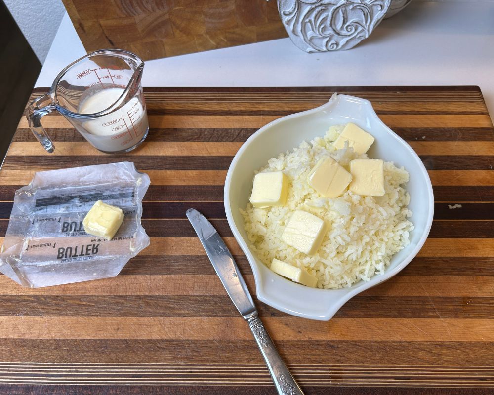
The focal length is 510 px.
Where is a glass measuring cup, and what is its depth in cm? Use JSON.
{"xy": [97, 101], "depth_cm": 60.2}
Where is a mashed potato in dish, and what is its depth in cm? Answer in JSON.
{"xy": [341, 218], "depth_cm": 49.7}
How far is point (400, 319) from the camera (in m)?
0.514
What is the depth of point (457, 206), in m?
0.574
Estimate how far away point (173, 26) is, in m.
0.695
